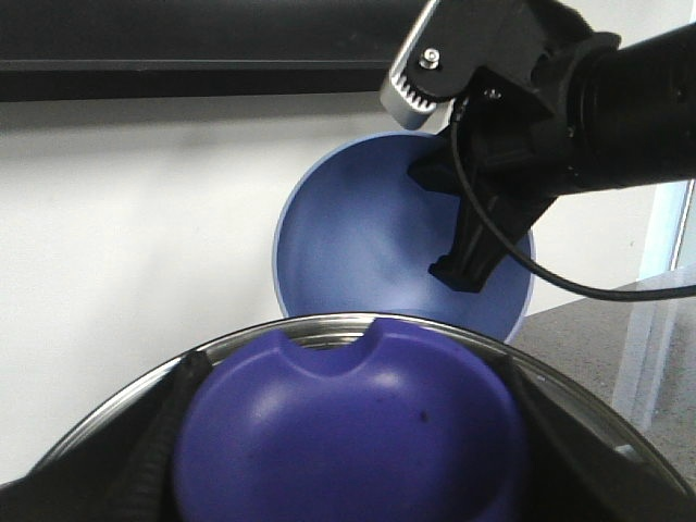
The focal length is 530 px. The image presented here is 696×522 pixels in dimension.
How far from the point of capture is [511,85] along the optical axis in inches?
8.00

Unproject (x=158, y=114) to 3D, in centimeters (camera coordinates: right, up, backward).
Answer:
(-14.4, 9.4, -40.8)

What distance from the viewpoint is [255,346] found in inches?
4.37

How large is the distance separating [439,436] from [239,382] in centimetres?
4.0

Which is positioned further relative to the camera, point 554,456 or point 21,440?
point 21,440

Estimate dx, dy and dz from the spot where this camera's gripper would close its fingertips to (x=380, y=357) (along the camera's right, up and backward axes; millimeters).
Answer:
(7, 9, 5)

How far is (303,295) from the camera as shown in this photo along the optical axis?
0.313 meters

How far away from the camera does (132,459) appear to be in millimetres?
72

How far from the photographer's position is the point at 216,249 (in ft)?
1.521

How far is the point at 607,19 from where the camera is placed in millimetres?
609

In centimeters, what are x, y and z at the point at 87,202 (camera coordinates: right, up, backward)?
(-19.4, 2.7, -40.1)

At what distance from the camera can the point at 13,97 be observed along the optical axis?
305mm

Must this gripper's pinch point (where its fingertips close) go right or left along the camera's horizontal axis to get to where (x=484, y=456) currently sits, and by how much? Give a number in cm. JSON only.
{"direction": "right", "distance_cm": 2.5}

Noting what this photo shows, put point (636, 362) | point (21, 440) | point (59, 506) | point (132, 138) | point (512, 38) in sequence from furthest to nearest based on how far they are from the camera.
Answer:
point (636, 362) > point (21, 440) > point (132, 138) > point (512, 38) > point (59, 506)

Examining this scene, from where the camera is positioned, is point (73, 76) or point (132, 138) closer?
point (73, 76)

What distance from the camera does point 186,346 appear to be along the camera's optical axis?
1.568 feet

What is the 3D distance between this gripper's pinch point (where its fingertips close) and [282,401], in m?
0.018

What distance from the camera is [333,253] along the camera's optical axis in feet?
1.073

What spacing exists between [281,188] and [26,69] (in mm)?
218

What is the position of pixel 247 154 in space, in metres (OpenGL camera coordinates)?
(-0.086, 0.071, -0.452)

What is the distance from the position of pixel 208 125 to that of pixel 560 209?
453mm

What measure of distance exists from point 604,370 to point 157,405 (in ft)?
1.991

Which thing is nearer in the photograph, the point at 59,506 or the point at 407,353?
the point at 59,506

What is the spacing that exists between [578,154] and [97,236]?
0.346 m

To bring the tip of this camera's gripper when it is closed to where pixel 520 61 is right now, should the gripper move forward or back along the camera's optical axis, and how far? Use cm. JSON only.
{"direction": "forward", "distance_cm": 8.2}

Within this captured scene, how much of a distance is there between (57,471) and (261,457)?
38 mm

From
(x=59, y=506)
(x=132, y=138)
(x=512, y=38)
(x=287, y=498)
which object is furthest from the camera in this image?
(x=132, y=138)
